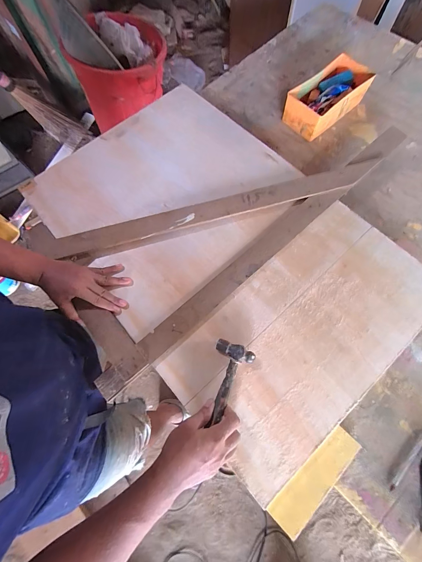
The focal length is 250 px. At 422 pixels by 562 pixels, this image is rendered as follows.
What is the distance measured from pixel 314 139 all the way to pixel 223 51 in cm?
207.0

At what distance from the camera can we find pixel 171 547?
3.647 feet

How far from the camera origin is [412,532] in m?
0.439

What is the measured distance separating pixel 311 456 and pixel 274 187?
22.61 inches

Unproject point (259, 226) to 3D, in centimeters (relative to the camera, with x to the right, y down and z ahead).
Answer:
(11.8, -13.2, 60.4)

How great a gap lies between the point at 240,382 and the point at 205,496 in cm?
107.0

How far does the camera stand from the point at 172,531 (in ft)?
3.679

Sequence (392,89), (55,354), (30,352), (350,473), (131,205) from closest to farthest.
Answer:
(30,352), (55,354), (350,473), (131,205), (392,89)

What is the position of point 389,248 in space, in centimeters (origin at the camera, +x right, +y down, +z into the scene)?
(40.6, -7.4, 56.6)

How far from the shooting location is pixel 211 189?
0.640 metres

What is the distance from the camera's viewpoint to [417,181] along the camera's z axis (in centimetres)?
69.0

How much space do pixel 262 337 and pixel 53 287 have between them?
0.440 m

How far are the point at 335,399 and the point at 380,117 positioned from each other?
2.753 ft

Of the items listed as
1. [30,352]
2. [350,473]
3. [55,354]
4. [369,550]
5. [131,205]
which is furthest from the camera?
[369,550]

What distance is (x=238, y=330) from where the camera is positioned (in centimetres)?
52.3

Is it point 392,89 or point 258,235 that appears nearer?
point 258,235

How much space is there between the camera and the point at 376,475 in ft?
1.529

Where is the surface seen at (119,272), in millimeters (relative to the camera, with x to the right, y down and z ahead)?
(-214, -20, 580)

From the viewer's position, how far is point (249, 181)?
64.7cm

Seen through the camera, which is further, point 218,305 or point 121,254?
point 121,254

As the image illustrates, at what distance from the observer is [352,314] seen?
527 millimetres

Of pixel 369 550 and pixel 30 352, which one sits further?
pixel 369 550

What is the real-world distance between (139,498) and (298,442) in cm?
28.5
